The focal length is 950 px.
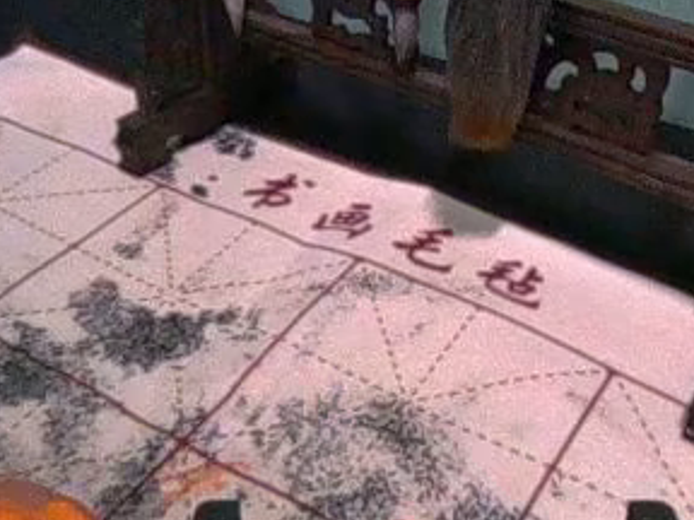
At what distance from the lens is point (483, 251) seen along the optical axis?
0.353 m

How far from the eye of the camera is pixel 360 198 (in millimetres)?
383

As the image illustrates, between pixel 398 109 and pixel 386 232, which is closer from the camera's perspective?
pixel 386 232

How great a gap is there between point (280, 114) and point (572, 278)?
0.534 feet

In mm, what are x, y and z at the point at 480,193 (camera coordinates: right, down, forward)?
(54, -27, 382)

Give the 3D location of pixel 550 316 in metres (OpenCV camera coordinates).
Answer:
(0.070, 0.019, 0.326)

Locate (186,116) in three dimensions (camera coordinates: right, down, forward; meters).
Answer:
(-0.068, -0.062, 0.408)

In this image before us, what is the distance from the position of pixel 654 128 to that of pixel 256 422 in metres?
0.156

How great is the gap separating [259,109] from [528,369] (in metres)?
0.196

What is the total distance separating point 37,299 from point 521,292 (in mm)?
172

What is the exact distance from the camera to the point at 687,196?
11.55 inches

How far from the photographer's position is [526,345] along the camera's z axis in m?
0.315

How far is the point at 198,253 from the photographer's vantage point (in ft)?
1.187

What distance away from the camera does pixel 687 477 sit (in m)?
0.275

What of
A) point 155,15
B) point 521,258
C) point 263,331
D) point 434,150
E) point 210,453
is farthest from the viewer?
point 434,150

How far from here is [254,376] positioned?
0.311 meters

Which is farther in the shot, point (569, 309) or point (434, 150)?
point (434, 150)

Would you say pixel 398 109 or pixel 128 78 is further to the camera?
pixel 128 78

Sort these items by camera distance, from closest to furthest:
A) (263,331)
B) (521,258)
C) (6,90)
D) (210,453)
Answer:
1. (210,453)
2. (263,331)
3. (521,258)
4. (6,90)

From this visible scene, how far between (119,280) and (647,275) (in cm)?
19.2

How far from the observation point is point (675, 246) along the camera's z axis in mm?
352

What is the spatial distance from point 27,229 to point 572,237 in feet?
0.691

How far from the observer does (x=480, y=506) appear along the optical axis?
269 mm
